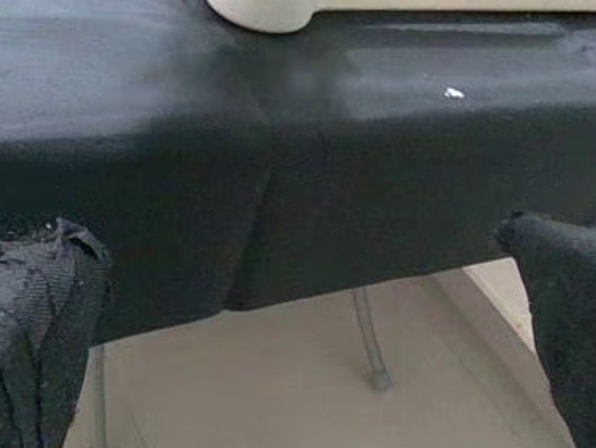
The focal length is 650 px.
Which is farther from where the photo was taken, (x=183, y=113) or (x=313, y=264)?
(x=313, y=264)

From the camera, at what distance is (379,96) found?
0.913 ft

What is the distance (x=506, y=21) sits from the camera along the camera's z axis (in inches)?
14.63

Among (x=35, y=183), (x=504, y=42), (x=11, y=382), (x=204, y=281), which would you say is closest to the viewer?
(x=11, y=382)

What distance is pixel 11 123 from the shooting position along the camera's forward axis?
0.657ft

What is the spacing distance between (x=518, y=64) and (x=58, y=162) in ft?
0.796

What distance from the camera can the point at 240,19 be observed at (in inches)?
10.97

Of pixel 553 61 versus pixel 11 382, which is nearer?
pixel 11 382

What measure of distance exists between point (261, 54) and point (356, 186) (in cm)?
6.9

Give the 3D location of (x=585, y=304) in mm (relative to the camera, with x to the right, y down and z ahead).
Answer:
(37, 10, 86)

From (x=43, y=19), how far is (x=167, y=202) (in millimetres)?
88

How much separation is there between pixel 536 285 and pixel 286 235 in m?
0.185

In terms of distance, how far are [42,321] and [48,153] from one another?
139 mm

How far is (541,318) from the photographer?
3.82 inches

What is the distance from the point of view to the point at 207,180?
0.237 m

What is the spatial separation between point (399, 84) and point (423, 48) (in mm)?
41

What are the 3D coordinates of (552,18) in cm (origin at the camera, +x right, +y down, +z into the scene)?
(15.4, -12.5, 39.7)

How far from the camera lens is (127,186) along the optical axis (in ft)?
0.726

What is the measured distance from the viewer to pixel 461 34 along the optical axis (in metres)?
0.342

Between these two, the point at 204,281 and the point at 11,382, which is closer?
the point at 11,382

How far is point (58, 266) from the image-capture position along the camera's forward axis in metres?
0.083

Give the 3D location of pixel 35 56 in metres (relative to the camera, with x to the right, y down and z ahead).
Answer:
(-0.094, -0.060, 0.227)

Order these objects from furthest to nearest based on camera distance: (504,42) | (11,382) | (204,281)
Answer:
1. (504,42)
2. (204,281)
3. (11,382)
